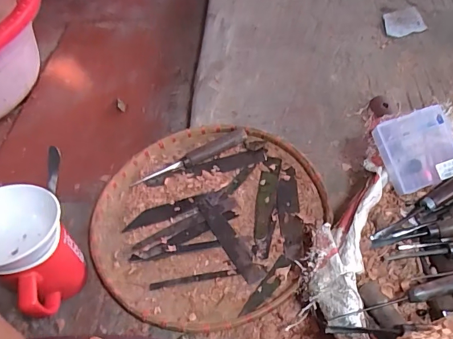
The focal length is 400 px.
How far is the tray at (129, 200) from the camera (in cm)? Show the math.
Edges: (90, 219), (331, 219)
Actual size ≈ 31.2 cm
Size in pixels = 331 − 90 = 241 px
Depth = focal length × actual size / size in pixels = 400 × 31.2 / 241 = 51.8 cm
